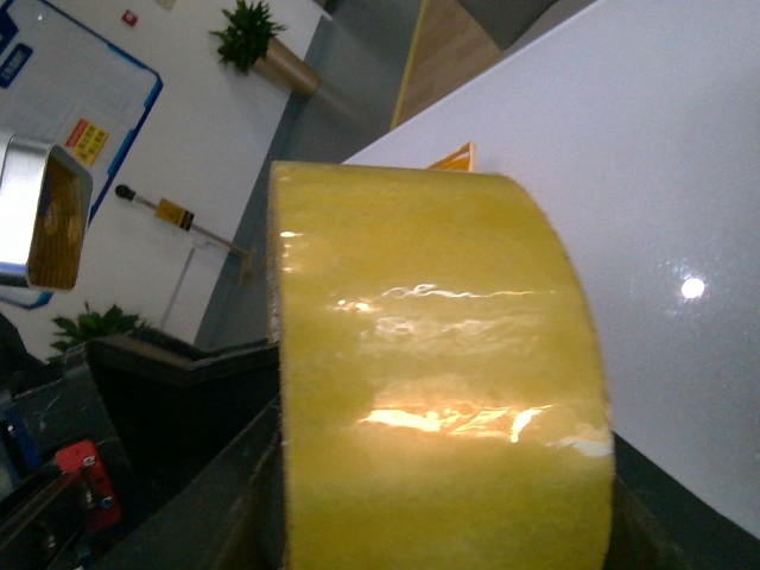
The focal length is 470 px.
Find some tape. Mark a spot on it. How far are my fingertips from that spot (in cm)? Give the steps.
Where the fingertips would meet: pixel (416, 396), depth ≈ 10.0 cm
Tape: pixel (438, 380), depth ≈ 6.6 cm
Forward = object depth - fingertip depth = 6.6 - 10.0 = -3.4 cm
Right of the fingertips ≈ 0.0 cm
Down from the fingertips ≈ -1.0 cm
Straight-line distance = √(forward² + right² + down²) = √((-3.4)² + 0.0² + (-1.0)²) = 3.5 cm
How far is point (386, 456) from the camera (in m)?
0.063
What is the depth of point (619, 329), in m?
0.372
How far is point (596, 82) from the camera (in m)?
0.502
